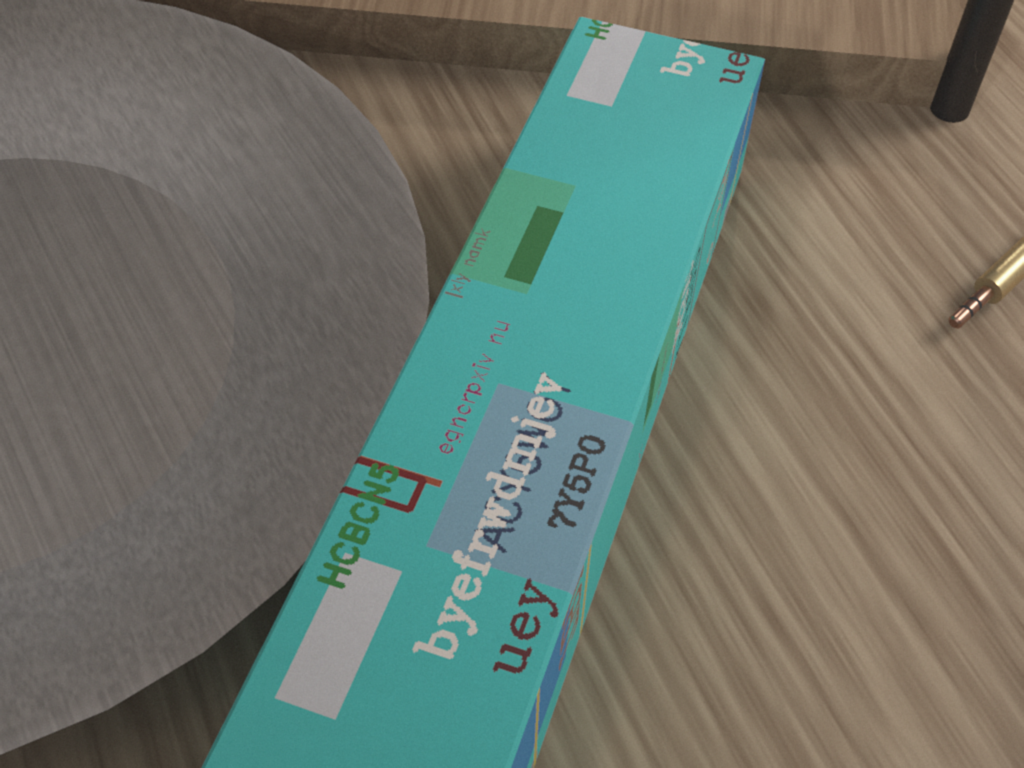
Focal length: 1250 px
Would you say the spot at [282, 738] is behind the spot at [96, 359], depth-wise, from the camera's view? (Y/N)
N.

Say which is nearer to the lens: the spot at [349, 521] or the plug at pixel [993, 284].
spot at [349, 521]

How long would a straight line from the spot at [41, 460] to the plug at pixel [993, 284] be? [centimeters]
21.6

